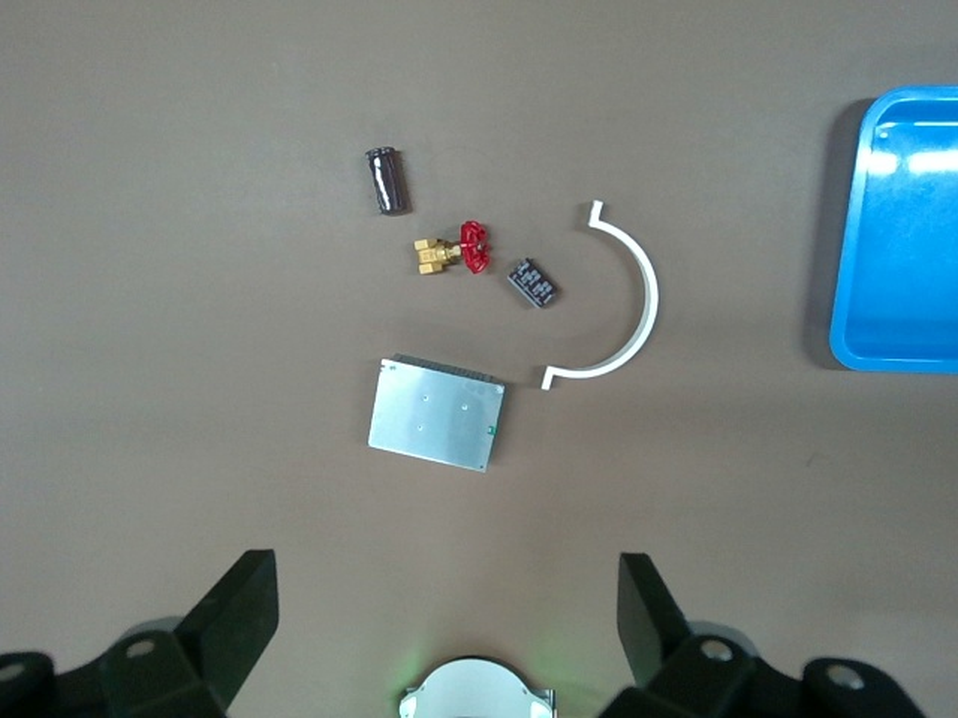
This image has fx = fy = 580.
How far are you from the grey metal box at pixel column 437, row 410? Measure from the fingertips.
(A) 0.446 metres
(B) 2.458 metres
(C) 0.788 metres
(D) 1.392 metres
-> A
